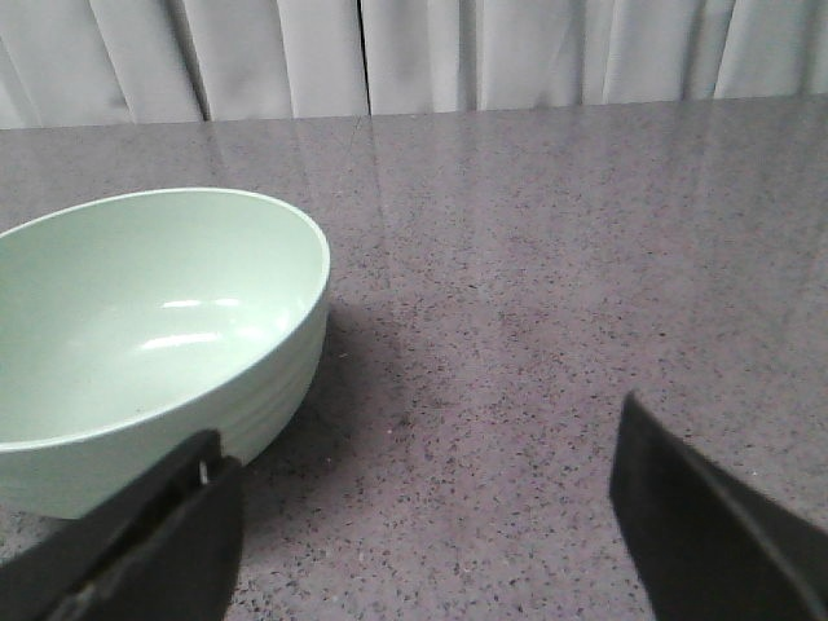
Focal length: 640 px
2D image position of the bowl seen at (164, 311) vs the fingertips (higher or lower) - higher
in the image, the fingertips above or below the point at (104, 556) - above
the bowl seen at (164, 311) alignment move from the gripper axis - left: 6.0 inches / down: 2.9 inches
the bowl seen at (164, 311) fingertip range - 12.2 inches
